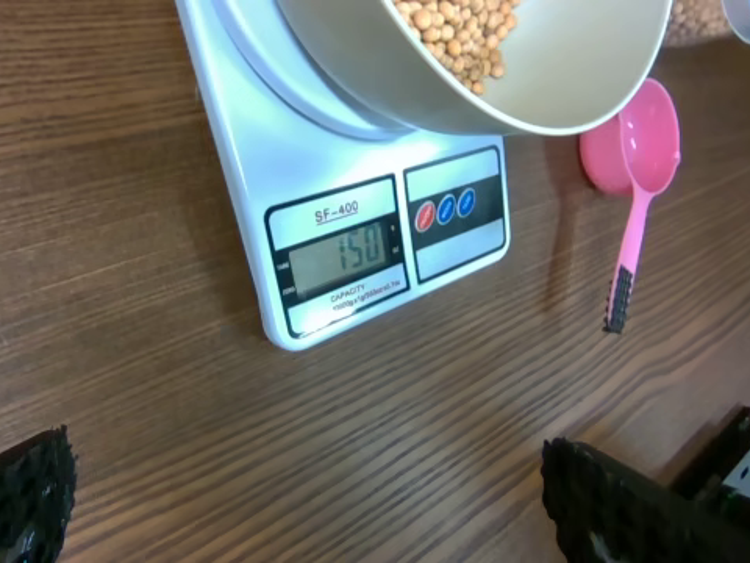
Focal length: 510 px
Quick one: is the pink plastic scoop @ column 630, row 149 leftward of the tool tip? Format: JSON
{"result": false}
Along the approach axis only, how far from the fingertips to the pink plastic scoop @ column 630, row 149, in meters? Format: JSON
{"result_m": 0.263}
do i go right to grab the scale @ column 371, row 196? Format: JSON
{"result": true}
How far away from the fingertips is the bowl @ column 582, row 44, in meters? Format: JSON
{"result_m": 0.198}
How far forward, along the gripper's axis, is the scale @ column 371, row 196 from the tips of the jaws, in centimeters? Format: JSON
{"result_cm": 14.2}
